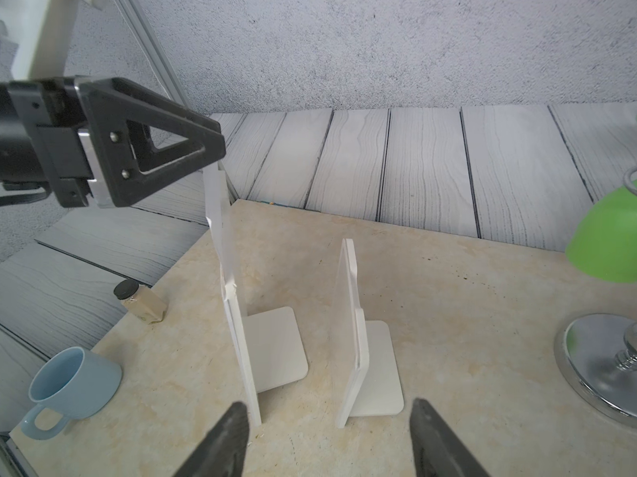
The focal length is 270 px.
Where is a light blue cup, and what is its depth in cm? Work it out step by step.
Pixel: (74, 384)
Edge pixels: (40, 368), (88, 416)
Apparent size = sqrt((88 - 40)^2 + (416 - 368)^2) = 68 px
True size ≈ 11.4 cm
Depth = focal length * true size / apparent size = 270 * 11.4 / 68 = 45.3 cm
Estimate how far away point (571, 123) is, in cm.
39.2
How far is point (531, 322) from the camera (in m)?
0.431
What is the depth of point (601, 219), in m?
0.314
